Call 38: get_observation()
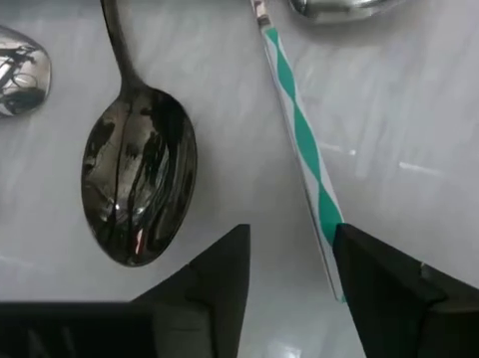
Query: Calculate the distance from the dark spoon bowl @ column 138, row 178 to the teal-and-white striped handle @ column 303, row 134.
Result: 6.0 cm
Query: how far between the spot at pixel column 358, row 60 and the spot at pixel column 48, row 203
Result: 13.3 cm
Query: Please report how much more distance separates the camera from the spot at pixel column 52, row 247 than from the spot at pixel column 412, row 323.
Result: 7.2 cm
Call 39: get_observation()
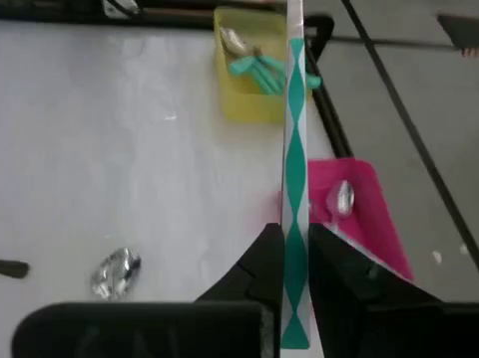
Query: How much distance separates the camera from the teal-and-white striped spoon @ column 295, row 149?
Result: 9.8 cm
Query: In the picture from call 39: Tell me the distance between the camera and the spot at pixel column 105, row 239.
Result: 38.1 cm
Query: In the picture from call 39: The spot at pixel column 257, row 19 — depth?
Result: 55.1 cm
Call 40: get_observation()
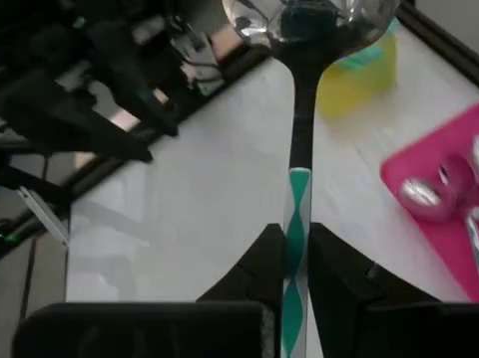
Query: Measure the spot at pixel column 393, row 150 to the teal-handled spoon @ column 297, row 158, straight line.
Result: 34.3 cm
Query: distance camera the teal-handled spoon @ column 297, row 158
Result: 8.9 cm
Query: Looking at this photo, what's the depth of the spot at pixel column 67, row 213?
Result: 73.4 cm
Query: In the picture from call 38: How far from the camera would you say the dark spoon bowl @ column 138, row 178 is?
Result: 9.9 cm
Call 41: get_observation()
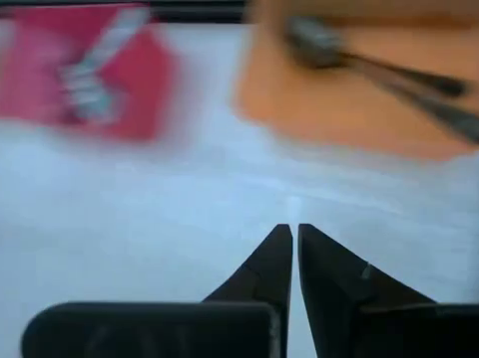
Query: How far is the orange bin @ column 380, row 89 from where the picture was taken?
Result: 27.3 cm
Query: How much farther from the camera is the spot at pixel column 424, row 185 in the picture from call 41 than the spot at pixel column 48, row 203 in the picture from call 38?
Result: 11.9 cm
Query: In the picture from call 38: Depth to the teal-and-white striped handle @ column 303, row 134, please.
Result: 11.9 cm
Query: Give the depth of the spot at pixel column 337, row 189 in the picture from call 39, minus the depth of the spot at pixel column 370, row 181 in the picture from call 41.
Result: 18.1 cm
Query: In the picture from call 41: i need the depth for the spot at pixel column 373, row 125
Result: 27.2 cm
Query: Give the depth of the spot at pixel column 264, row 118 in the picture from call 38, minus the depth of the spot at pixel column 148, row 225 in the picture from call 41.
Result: -22.0 cm
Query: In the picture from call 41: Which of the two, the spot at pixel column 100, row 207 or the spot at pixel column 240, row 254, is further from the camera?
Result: the spot at pixel column 100, row 207
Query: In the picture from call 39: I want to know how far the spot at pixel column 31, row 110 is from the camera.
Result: 44.1 cm
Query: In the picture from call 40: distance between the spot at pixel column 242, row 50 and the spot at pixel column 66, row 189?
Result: 48.6 cm
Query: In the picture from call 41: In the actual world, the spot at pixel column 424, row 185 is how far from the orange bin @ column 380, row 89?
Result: 9.0 cm
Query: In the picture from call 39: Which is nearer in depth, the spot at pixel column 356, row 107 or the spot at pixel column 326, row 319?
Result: the spot at pixel column 326, row 319
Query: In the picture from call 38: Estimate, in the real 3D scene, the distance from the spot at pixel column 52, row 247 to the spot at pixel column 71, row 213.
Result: 1.6 cm
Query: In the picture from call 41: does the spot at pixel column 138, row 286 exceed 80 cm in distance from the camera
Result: no
